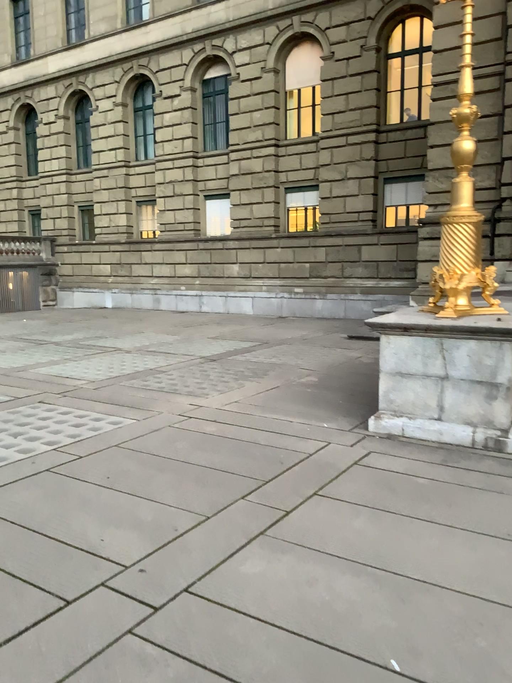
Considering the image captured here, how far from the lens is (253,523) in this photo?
12.1ft

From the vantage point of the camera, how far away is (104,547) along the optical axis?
3369 millimetres

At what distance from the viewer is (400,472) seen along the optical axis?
4516 millimetres

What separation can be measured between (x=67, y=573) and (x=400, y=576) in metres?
1.80

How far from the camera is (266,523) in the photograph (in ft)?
12.1

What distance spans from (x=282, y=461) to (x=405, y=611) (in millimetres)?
2123

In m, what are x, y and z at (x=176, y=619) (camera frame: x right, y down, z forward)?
(-0.37, 1.35, 2.68)

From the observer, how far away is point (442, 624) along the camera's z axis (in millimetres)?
2635

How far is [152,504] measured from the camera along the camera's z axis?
13.0ft

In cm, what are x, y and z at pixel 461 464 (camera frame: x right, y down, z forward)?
(170, 108, 468)

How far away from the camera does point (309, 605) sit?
2.78 metres

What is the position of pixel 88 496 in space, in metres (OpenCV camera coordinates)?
(-1.21, 1.17, 4.09)

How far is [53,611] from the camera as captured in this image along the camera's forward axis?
8.96 ft

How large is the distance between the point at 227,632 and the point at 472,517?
6.35 feet

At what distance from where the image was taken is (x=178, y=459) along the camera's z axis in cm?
486
